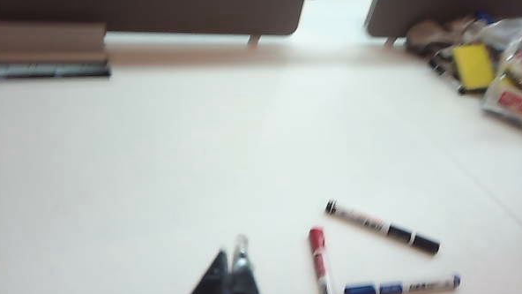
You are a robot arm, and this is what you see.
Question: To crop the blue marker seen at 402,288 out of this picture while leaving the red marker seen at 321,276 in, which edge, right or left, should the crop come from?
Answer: right

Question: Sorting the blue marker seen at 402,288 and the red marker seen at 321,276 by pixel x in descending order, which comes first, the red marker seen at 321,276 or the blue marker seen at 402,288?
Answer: the blue marker

